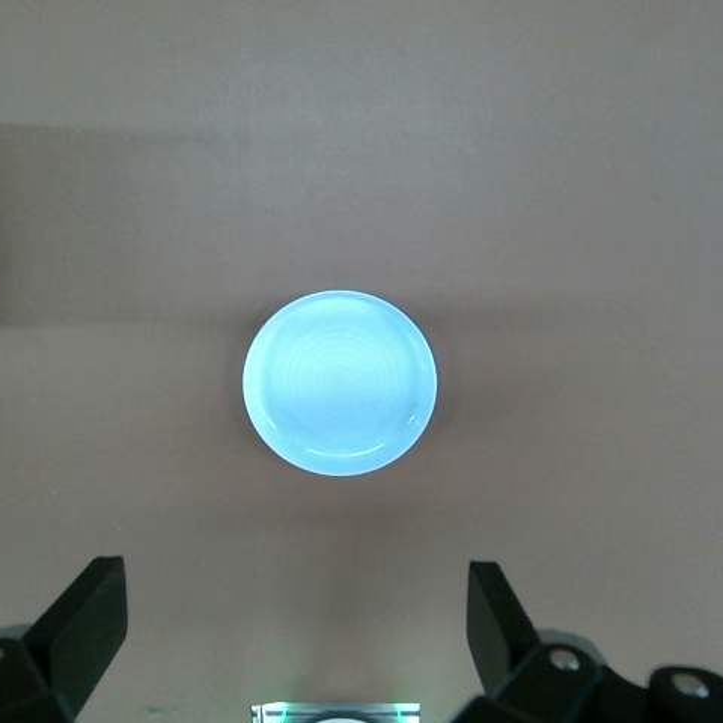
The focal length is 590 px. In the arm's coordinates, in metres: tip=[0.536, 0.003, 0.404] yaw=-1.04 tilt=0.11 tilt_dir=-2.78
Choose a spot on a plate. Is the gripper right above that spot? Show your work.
Plate: pixel (339, 368)
Where the gripper would land: (333, 331)
Error right in the image ≈ 0.006 m
Error up in the image ≈ -0.037 m
Image right, in the arm's axes = (cos(yaw), sin(yaw)) = (cos(-1.04), sin(-1.04)) = (0.506, -0.862)
Image up, in the arm's axes = (-sin(yaw), cos(yaw)) = (0.862, 0.506)
Move = error right · image right + error up · image up = 0.006 · (0.506, -0.862) + (-0.037) · (0.862, 0.506) = (-0.029, -0.024) m
Target = tip + move = (0.536, 0.003) + (-0.029, -0.024) = (0.507, -0.021) m
Distance to move = √((-0.029)² + (-0.024)²) = 0.038 m
Lined up (within 0.02 m)? 0.038 ≥ 0.02, so no
